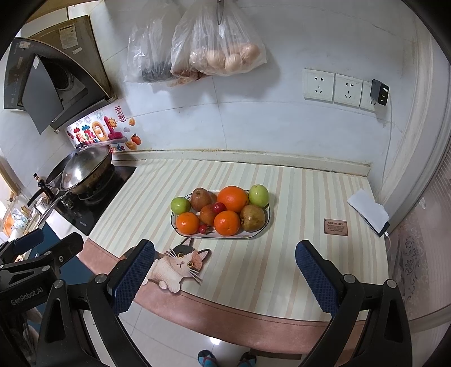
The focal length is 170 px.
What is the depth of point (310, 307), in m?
0.28
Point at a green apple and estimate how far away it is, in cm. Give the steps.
Pixel: (259, 195)
Edges: (248, 196), (268, 196)
Span in pixels = 268 - 248 = 20 px
Real span ≈ 5.1 cm
Distance = focal length * real span / span in pixels = 170 * 5.1 / 20 = 43.3 cm
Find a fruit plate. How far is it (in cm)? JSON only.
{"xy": [241, 235], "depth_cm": 42.4}
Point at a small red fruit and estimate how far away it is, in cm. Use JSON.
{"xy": [218, 207], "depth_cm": 42.4}
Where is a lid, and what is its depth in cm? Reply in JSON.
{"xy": [85, 161], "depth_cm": 55.5}
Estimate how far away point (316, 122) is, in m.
0.45
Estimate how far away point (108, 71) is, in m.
0.46
